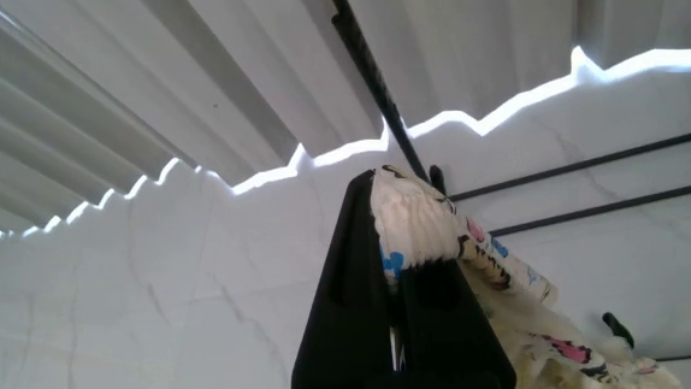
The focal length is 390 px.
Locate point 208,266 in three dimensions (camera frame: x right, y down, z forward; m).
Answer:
(-0.505, 0.267, 1.441)

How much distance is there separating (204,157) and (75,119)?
1.756 ft

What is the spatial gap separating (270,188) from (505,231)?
0.85 meters

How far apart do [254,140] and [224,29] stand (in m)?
0.40

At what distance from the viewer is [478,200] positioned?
1.16 metres

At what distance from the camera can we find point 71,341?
4.977 feet

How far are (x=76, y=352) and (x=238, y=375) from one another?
765mm

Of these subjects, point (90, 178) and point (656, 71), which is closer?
point (656, 71)

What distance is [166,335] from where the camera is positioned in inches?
53.40

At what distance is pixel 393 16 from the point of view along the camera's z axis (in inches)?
40.11

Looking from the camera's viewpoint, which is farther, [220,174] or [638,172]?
[220,174]

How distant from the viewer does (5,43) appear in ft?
3.82

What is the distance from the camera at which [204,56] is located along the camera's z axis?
3.588 feet

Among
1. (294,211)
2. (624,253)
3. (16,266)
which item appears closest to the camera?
(624,253)

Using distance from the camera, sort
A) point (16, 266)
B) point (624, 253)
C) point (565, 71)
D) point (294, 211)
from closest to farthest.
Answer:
point (624, 253) → point (565, 71) → point (294, 211) → point (16, 266)

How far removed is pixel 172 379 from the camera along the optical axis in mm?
1257

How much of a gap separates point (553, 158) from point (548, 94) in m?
0.22

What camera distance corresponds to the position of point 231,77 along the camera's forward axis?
1.16 meters

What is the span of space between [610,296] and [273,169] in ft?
3.58

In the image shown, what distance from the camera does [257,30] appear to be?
104.1cm

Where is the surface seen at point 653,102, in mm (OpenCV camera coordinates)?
(852, -254, 1074)

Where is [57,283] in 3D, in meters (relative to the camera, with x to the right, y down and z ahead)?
(-1.282, 0.397, 1.720)

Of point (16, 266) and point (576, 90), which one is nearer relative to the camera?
point (576, 90)
